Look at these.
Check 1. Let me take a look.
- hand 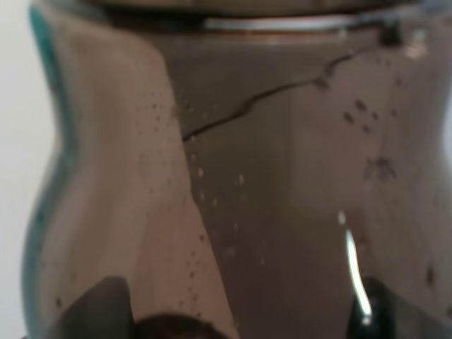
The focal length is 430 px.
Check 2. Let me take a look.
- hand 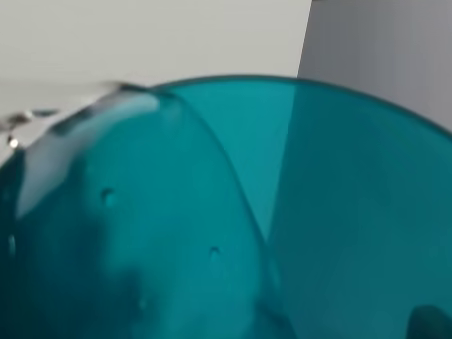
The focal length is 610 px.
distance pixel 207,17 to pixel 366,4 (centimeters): 30
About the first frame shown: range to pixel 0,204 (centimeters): 21
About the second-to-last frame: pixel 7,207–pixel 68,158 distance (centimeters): 4
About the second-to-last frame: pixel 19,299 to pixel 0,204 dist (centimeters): 5
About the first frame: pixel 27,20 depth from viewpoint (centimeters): 25
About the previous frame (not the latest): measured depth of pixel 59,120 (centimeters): 24
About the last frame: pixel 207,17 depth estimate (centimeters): 34
